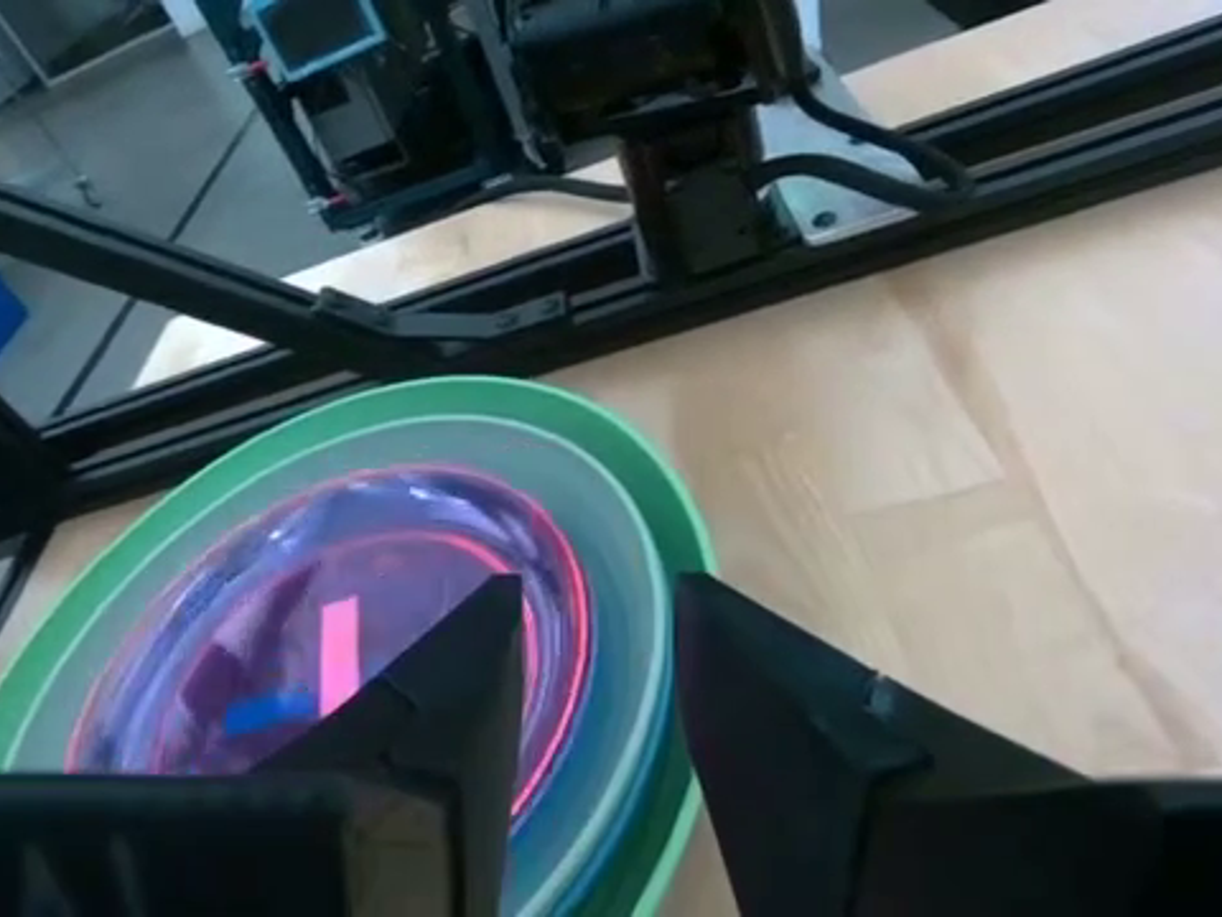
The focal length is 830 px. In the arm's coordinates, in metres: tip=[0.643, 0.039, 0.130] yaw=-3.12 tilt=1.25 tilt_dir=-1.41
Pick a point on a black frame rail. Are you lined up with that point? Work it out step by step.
Black frame rail: at (1019, 154)
Spot straight below the gripper: below the picture
Offset right in the picture ≈ 0.159 m
Offset up in the picture ≈ 0.248 m
Picture right, in the arm's axes = (cos(yaw), sin(yaw)) = (cos(-3.12), sin(-3.12)) = (-1.000, -0.022)
Picture up, in the arm's axes = (-sin(yaw), cos(yaw)) = (0.022, -1.000)
Move = offset right × picture right + offset up × picture up = 0.159 × (-1.000, -0.022) + 0.248 × (0.022, -1.000) = (-0.154, -0.251) m
New position = tip + move = (0.643, 0.039) + (-0.154, -0.251) = (0.489, -0.212) m
Distance to move = √((-0.154)² + (-0.251)²) = 0.294 m
Lined up (within 0.02 m)? 0.294 ≥ 0.02, so no
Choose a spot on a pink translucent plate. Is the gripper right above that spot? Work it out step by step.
Pink translucent plate: at (372, 625)
Spot straight below the gripper: below the picture
Offset right in the picture ≈ -0.095 m
Offset up in the picture ≈ 0.091 m
Picture right, in the arm's axes = (cos(yaw), sin(yaw)) = (cos(-3.12), sin(-3.12)) = (-1.000, -0.022)
Picture up, in the arm's axes = (-sin(yaw), cos(yaw)) = (0.022, -1.000)
Move = offset right × picture right + offset up × picture up = -0.095 × (-1.000, -0.022) + 0.091 × (0.022, -1.000) = (0.097, -0.089) m
New position = tip + move = (0.643, 0.039) + (0.097, -0.089) = (0.740, -0.050) m
Distance to move = √(0.097² + (-0.089)²) = 0.132 m
Lined up (within 0.02 m)? 0.132 ≥ 0.02, so no
